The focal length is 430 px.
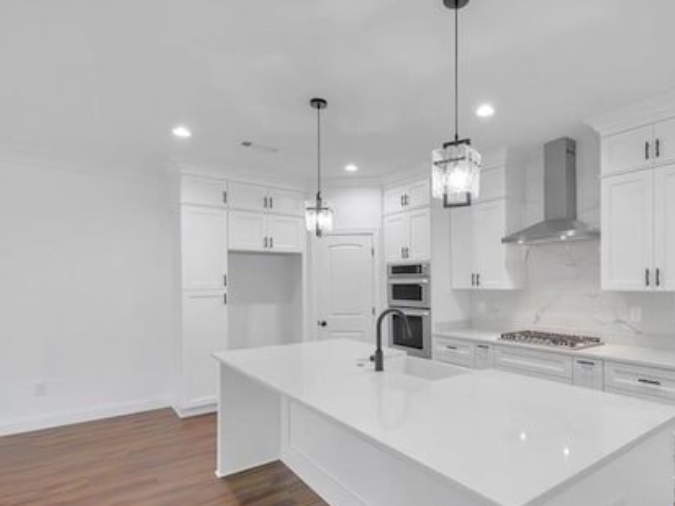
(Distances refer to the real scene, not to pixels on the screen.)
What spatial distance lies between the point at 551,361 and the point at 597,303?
0.72 metres

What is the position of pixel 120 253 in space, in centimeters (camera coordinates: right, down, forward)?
(-209, 2, 470)

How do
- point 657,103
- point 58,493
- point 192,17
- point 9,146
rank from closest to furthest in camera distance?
point 192,17, point 657,103, point 58,493, point 9,146

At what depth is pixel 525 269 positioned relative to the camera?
12.2 ft

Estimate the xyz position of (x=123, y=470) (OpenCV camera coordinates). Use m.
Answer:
(-1.48, 1.57, 3.27)

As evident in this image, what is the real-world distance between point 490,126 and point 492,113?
0.86 ft

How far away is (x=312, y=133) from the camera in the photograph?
349 centimetres

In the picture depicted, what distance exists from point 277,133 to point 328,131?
405mm

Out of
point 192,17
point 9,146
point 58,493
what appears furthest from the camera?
point 9,146

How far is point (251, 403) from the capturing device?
3.18m

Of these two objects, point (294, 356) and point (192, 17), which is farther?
point (294, 356)

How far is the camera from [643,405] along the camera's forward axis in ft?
4.70

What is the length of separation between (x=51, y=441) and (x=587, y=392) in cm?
424

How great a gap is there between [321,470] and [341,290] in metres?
2.46

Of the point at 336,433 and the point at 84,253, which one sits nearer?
the point at 336,433

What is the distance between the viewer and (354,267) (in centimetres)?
487

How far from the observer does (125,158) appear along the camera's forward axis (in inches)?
173

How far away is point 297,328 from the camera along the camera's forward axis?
210 inches

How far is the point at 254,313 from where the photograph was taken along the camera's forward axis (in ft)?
17.3

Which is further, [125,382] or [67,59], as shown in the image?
[125,382]

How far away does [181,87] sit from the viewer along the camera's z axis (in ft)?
9.21

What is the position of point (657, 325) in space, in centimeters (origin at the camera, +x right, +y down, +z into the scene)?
(233, 52, 274)

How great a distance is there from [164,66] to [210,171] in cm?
208
